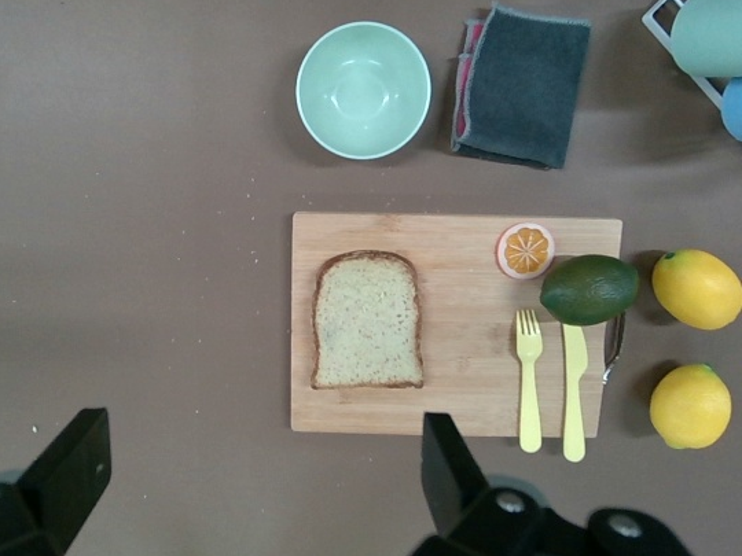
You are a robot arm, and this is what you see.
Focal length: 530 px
The gripper tips — how far from the wooden cutting board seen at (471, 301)? [centimetres] Answer in JSON. -> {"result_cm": 41.9}
What is the Euclidean distance from the gripper fingertips to the darker crust? [centimetres] Answer in JSON. -> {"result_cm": 36.8}
